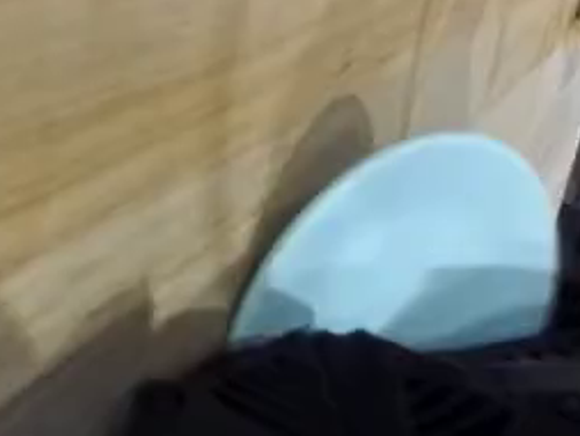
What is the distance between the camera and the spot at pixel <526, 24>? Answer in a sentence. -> In camera coordinates, the spot at pixel <526, 24> has a depth of 465 millimetres.
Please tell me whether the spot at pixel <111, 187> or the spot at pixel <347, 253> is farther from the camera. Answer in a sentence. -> Comparing the spot at pixel <347, 253> and the spot at pixel <111, 187>, the more distant object is the spot at pixel <347, 253>.
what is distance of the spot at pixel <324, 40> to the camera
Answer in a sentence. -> In this image, the depth of the spot at pixel <324, 40> is roughly 202 millimetres.
